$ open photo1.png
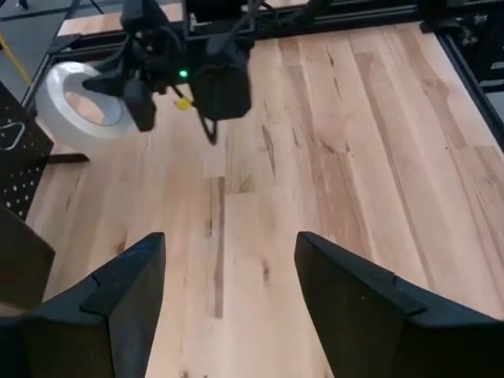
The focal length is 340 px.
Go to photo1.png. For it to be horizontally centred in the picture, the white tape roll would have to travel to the right.
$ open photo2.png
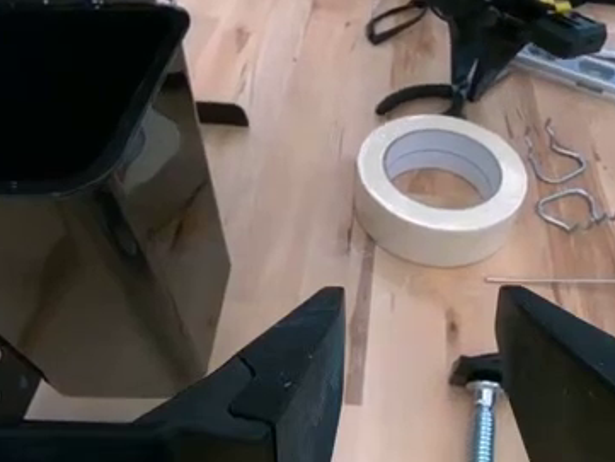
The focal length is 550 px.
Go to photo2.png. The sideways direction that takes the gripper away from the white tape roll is left.
